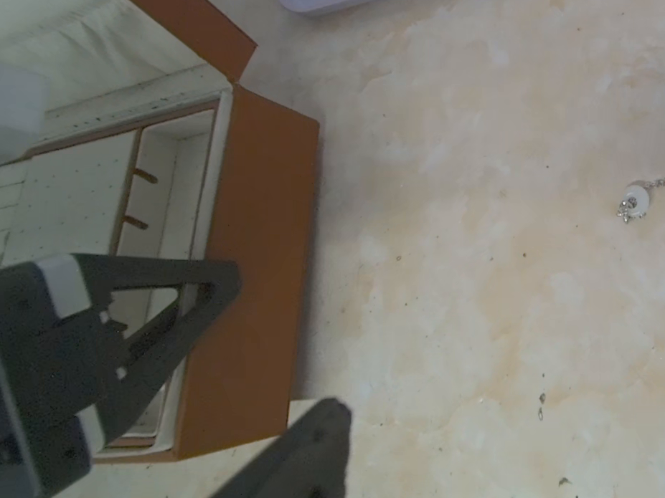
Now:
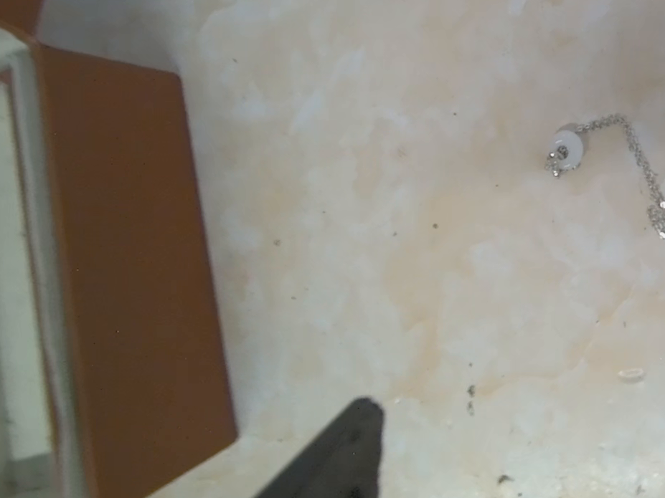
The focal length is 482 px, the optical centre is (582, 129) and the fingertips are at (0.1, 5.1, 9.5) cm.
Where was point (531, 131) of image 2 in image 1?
[607, 184]
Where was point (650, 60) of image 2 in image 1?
out of view
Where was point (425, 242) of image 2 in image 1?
[514, 267]
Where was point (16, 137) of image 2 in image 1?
[208, 149]
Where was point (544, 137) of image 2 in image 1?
[617, 189]
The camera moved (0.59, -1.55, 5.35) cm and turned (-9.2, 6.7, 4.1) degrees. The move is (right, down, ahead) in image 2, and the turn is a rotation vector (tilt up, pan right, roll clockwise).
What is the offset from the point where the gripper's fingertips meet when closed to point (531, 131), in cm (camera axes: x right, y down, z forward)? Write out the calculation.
In image 1: (607, 184)
Lens distortion: small, but non-square pixels can throw off triangulation
Estimated depth ≈ 21.3 cm
Right of the camera = (x - centre x) · depth / focal length = (531 - 582) · 21.3 / 482 = -2.3 cm
Down from the camera = (y - centre y) · depth / focal length = (131 - 129) · 21.3 / 482 = 0.1 cm
Offset = (right, down, depth) - fingertips = (-2.3, 0.1, 21.3) - (0.1, 5.1, 9.5) = (-2.4, -5.0, 11.8) cm
Between the fingers? no
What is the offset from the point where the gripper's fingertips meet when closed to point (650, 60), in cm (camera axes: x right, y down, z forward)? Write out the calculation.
In image 1: out of view, so can't triangulate
Estimated depth ≈ 20.7 cm
Right of the camera ≈ 2.9 cm
Down from the camera ≈ -2.8 cm
Offset = (right, down, depth) - fingertips = (2.9, -2.8, 20.7) - (0.1, 5.1, 9.5) = (2.8, -7.9, 11.2) cm
Between the fingers? no
